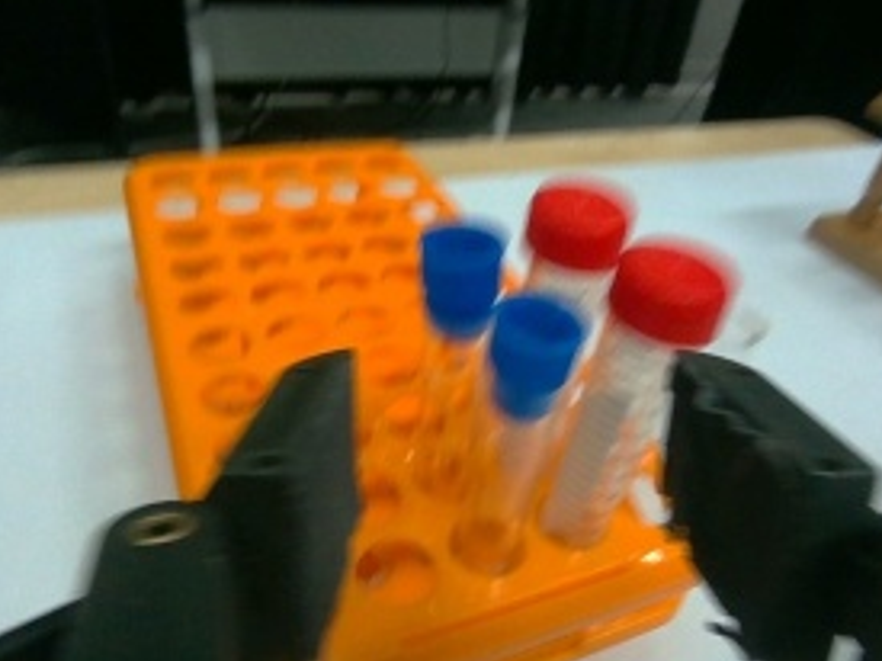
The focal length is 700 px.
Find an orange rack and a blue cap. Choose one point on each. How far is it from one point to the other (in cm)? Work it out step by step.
Orange rack: at (277, 229), depth ≈ 26.1 cm
Blue cap: at (540, 328), depth ≈ 12.9 cm
Offset in the image plane ≈ 9.4 cm
Depth offset = 26.1 − 12.9 = 13.2 cm
Total distance = √(offset in the image plane² + depth offset²) = √(9.4² + 13.2²) = 16.2 cm
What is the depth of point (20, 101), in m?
1.54
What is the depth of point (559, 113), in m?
2.30
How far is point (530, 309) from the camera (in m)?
0.13
